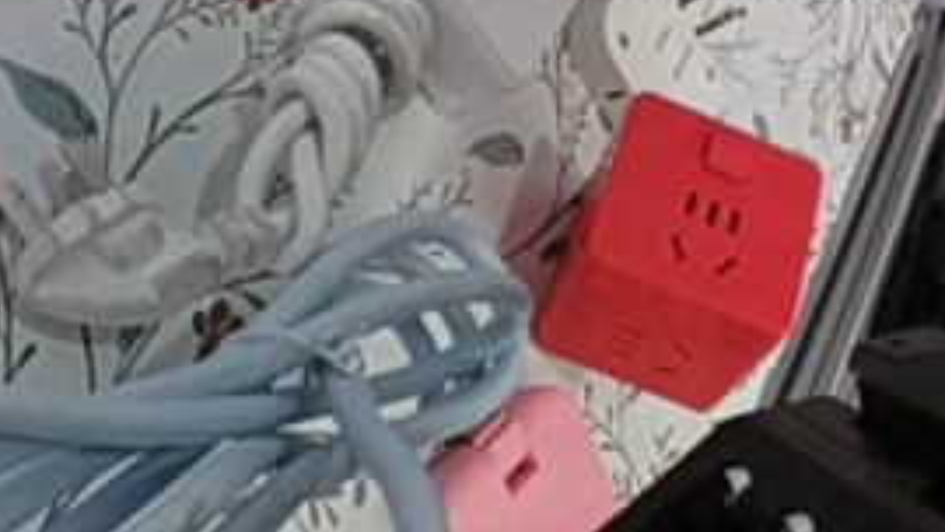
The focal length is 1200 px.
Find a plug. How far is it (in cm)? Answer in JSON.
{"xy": [680, 281], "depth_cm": 29.9}
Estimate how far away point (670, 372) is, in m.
0.332
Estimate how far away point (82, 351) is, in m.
0.247
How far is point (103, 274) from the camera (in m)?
0.250
